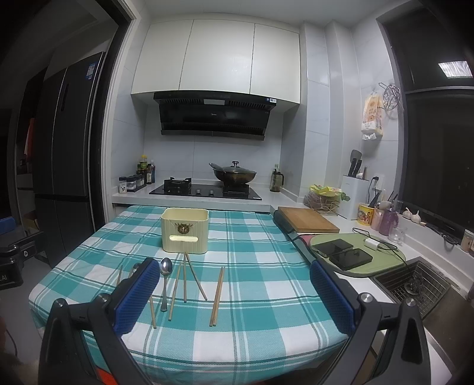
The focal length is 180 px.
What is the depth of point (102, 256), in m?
0.481
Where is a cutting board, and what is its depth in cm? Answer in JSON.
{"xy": [303, 219], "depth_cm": 78.7}
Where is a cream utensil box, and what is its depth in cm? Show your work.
Position in the image: (185, 227)
Endpoints: (161, 229), (208, 231)
Span in pixels = √((208 − 161)² + (231 − 229)²) = 47 px
Real span ≈ 15.7 cm
Depth = focal length × real span ÷ span in pixels = 180 × 15.7 ÷ 47 = 60.1 cm
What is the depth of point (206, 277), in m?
0.481
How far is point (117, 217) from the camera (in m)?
0.807
